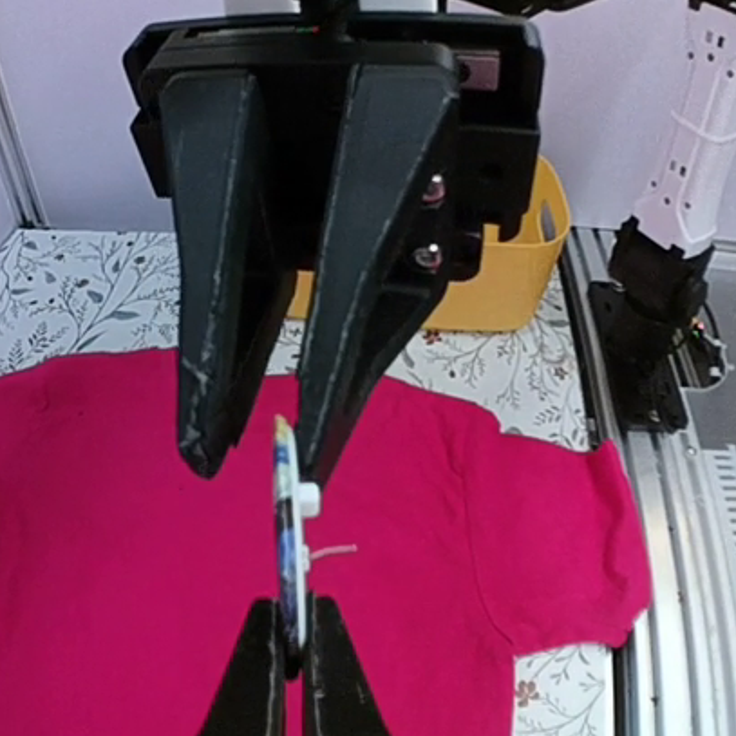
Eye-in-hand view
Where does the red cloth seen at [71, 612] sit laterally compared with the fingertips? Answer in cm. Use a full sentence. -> Centering the tool tip on the red cloth seen at [71, 612] calls for a sideways translation of 15.9 centimetres to the left.
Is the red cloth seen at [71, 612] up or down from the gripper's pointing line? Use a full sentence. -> For pointing at the red cloth seen at [71, 612], the required vertical shift in the gripper's frame is down.
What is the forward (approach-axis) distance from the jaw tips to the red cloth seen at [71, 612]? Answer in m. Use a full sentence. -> Along the gripper's pointing direction, the red cloth seen at [71, 612] lies ahead of the fingertips by 0.196 metres.
